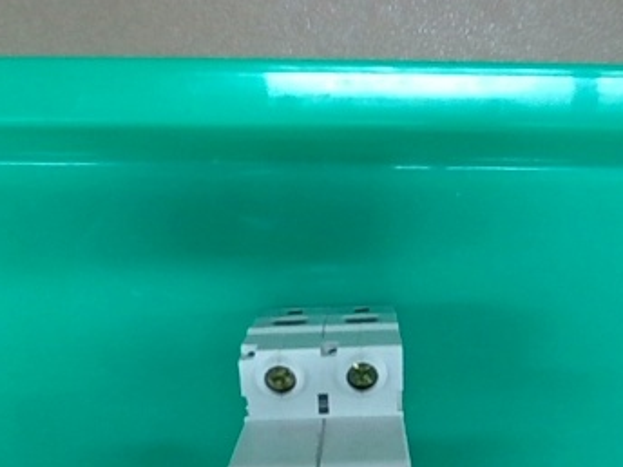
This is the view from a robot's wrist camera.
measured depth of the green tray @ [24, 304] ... 19.8 cm
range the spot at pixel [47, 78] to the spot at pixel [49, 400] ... 9.7 cm
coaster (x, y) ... not in the image
